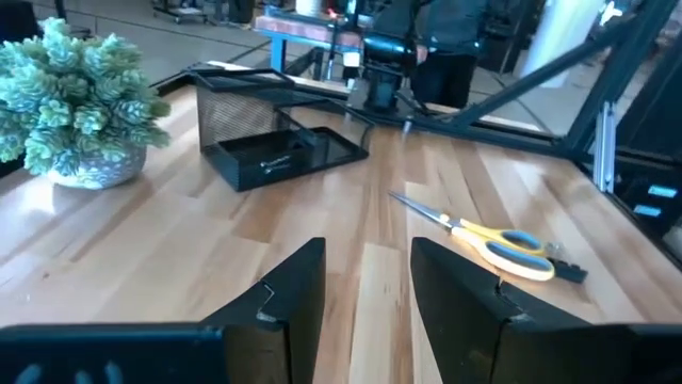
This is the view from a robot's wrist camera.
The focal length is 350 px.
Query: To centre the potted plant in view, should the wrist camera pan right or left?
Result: left
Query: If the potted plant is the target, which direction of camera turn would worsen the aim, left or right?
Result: right
